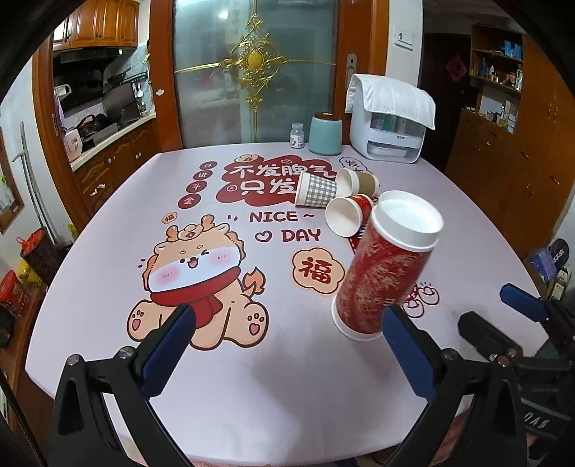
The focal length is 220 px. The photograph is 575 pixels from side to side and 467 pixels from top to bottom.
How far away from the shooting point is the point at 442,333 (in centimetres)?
25.0

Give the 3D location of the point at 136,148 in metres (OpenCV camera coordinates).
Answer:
(-1.367, -0.870, 1.541)

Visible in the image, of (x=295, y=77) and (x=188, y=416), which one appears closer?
(x=188, y=416)

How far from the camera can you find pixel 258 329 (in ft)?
0.87

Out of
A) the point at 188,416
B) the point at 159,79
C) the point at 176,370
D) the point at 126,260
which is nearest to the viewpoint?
the point at 188,416

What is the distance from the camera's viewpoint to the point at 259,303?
0.29 metres

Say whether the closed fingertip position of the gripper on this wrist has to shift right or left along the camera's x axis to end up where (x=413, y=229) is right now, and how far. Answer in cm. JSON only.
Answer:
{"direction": "right", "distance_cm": 9.9}

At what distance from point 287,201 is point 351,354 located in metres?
0.34

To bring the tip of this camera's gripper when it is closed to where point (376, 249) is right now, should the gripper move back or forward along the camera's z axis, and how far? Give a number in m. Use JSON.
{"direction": "forward", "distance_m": 0.049}

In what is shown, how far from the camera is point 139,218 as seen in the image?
433mm

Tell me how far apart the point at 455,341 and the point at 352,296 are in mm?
205

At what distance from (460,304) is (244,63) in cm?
93.9

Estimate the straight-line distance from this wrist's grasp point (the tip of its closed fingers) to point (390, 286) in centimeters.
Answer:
11.1

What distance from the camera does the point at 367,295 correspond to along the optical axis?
0.683ft

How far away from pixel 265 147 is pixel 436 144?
9.940 feet

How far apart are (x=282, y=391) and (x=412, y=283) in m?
0.18

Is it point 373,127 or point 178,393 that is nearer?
point 178,393

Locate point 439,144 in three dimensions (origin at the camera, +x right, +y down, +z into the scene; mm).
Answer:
(2191, -1421, 2369)

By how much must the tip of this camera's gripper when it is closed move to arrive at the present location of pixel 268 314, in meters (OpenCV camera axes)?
(-0.023, 0.059, 0.152)

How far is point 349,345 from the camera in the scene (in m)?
0.25

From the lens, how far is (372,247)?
0.18 meters

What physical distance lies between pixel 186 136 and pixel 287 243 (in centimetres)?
72.2

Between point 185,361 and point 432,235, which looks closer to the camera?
point 432,235

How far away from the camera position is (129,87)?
4.332ft

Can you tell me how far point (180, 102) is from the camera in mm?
669

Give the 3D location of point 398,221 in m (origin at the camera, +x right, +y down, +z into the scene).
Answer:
(0.090, -0.018, 0.161)

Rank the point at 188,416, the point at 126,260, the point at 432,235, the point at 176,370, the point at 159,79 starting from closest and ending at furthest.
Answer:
the point at 432,235 < the point at 188,416 < the point at 176,370 < the point at 126,260 < the point at 159,79
